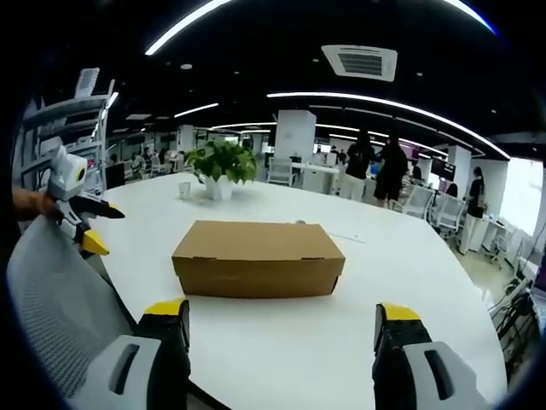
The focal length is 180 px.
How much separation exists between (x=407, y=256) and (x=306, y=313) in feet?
1.395

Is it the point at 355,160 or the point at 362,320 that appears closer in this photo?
the point at 362,320

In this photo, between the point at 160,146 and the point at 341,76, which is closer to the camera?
the point at 341,76

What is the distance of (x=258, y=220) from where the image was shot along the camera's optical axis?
0.664 meters

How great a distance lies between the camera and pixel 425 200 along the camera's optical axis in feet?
7.144

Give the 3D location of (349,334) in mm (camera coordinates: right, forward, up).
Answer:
(113, 239, -189)

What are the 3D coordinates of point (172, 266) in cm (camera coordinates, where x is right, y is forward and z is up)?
(-25.1, 35.6, -11.0)

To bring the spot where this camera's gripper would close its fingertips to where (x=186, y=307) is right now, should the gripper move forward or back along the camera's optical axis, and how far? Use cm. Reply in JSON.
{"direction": "back", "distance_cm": 3.5}

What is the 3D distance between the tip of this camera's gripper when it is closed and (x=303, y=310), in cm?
19.8

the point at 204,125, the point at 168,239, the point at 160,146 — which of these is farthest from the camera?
the point at 204,125

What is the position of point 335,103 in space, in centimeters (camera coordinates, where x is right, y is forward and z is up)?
(159.4, 427.7, 335.9)

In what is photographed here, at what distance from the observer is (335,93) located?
3.151 metres

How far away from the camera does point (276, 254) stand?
11.54 inches

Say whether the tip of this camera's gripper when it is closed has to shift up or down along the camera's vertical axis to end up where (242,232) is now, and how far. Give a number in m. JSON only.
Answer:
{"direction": "up", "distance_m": 0.029}

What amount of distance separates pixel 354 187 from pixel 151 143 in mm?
6352

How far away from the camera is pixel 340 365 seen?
0.185m

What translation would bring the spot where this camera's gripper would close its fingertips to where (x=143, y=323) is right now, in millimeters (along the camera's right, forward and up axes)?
(-82, -66, 2)

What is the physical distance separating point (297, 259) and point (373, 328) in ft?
0.626

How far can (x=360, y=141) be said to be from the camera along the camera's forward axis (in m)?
2.449

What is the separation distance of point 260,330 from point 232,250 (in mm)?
141

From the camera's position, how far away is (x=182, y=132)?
513.1 cm

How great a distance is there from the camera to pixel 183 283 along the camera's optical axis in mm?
278

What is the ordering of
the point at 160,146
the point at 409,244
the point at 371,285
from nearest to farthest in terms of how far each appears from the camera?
the point at 371,285 → the point at 409,244 → the point at 160,146

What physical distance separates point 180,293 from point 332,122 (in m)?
6.615

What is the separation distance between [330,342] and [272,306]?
0.121 metres

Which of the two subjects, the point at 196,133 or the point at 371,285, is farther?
the point at 196,133

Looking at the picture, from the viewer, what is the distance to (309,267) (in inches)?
11.53
